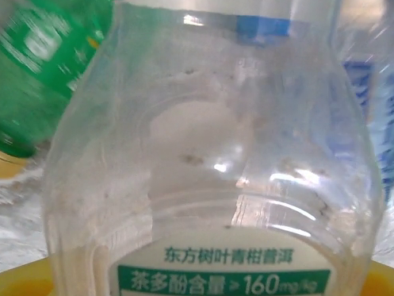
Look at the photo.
point column 35, row 123 camera range	0.15 metres
more remote of point column 24, row 205 and point column 368, row 66	Point column 24, row 205
depth to point column 7, row 69	0.14 metres
depth order point column 388, row 109 vs point column 25, row 201 - farther	Point column 25, row 201
3D distance between point column 25, row 201 and point column 35, row 123	0.08 metres
